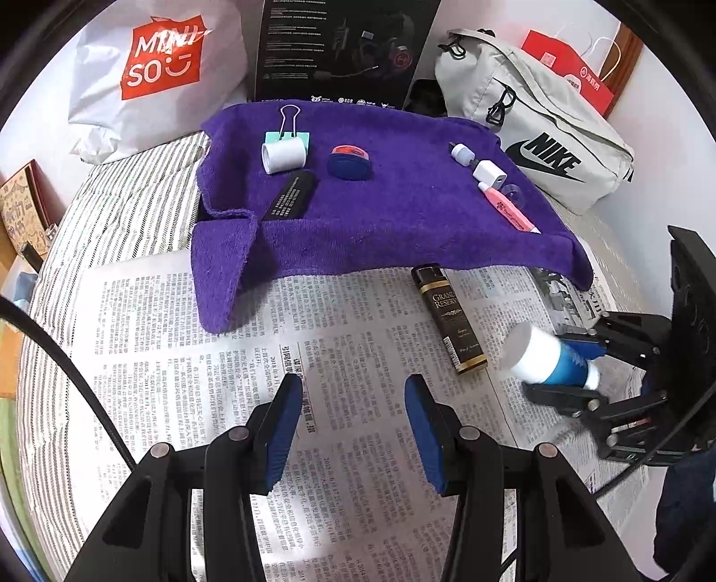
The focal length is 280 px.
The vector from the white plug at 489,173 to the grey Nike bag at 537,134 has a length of 13.8 cm.
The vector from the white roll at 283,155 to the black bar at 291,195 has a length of 4.5 cm.
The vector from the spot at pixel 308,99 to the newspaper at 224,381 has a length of 34.7 cm.
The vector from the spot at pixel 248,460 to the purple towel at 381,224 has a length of 13.4 cm.
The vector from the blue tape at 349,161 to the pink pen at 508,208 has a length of 16.6 cm.
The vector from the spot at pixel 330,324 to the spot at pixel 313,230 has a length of 5.4 cm.
